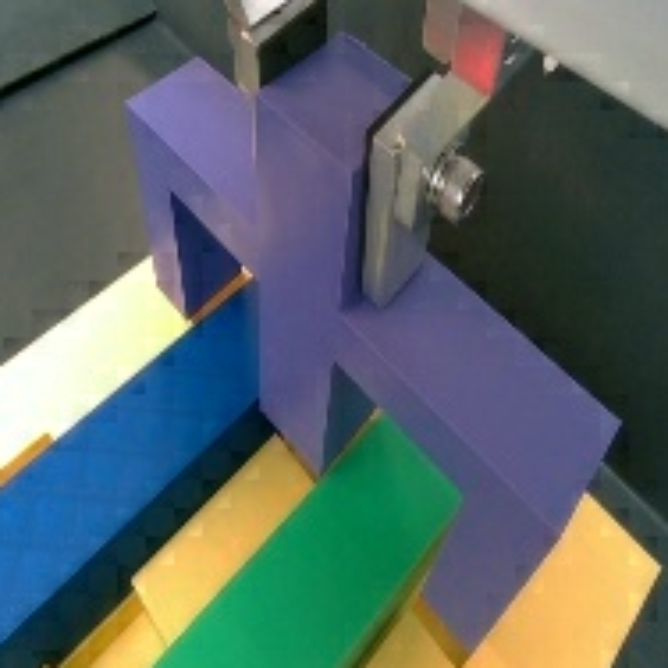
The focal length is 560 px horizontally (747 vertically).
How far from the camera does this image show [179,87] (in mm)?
183

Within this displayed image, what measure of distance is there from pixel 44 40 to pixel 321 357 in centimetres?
38.4

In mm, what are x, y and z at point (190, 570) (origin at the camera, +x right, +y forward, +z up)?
(-52, 198, -64)

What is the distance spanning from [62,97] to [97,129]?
0.145ft

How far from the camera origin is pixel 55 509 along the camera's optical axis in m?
0.177

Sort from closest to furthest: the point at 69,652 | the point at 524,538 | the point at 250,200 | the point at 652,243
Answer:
the point at 524,538 < the point at 250,200 < the point at 69,652 < the point at 652,243

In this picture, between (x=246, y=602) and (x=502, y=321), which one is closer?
(x=502, y=321)

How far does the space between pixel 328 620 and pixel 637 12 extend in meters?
0.144

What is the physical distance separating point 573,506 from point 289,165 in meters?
0.085

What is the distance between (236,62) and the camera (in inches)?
5.10

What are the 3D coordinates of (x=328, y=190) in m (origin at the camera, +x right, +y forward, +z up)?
(-0.001, 0.123, 0.024)

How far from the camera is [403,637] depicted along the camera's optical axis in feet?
0.639

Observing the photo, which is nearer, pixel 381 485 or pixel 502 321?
pixel 502 321

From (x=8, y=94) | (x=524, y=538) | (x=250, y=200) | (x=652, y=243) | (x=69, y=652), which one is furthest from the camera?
(x=8, y=94)

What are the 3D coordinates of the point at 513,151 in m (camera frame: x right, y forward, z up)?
(0.092, 0.288, 0.070)

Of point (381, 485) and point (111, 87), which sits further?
point (111, 87)

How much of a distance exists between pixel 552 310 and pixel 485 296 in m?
0.039

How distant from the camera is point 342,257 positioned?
0.131 metres

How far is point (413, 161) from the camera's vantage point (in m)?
0.111

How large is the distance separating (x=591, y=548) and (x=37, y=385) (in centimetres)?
23.0

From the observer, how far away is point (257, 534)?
8.12 inches

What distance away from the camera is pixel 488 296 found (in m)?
0.323

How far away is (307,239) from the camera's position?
0.137 meters
